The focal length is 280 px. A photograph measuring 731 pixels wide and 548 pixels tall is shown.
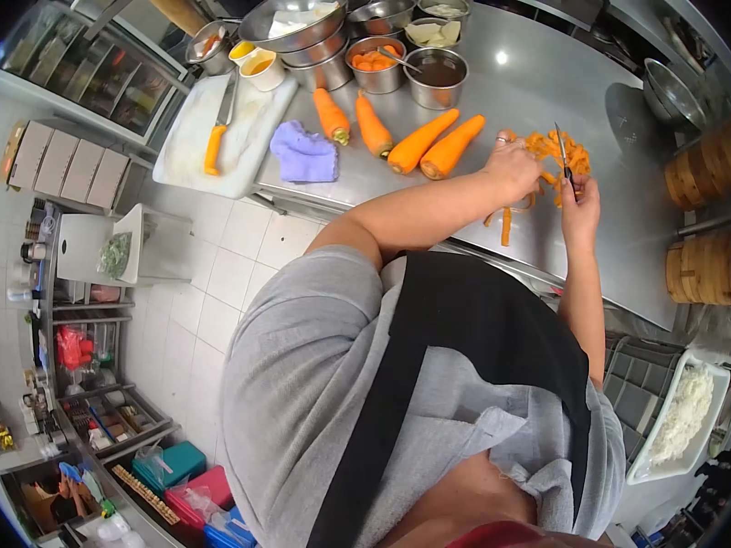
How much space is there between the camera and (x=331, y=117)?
478mm

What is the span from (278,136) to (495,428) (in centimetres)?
59.5

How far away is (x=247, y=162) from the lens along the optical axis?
1.756 feet

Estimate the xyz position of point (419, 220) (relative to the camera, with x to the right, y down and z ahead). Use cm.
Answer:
(6.3, -6.2, 31.8)

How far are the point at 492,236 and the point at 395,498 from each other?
0.45 meters

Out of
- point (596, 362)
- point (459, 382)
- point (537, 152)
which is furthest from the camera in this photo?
point (537, 152)

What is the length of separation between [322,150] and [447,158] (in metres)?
0.23

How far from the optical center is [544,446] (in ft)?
0.47

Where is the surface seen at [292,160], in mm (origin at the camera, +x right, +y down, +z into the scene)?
(-140, -220, 496)

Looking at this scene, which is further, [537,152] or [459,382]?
[537,152]

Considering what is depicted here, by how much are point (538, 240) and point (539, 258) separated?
3.3cm

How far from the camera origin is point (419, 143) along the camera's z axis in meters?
0.46

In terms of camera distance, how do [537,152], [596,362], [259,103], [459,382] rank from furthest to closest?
[259,103] → [537,152] → [596,362] → [459,382]

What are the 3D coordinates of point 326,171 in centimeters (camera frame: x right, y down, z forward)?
(-7.3, -19.6, 50.4)

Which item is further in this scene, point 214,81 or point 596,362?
point 214,81

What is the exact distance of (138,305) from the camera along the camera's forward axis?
1.71 m

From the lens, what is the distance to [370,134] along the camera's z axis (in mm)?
467

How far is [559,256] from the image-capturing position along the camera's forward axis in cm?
43.0

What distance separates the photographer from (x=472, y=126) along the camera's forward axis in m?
0.45

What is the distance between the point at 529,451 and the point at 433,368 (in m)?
0.10

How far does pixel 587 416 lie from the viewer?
0.515 ft

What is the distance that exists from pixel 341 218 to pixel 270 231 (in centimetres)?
123.2

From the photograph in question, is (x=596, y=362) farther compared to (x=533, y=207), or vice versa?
(x=533, y=207)
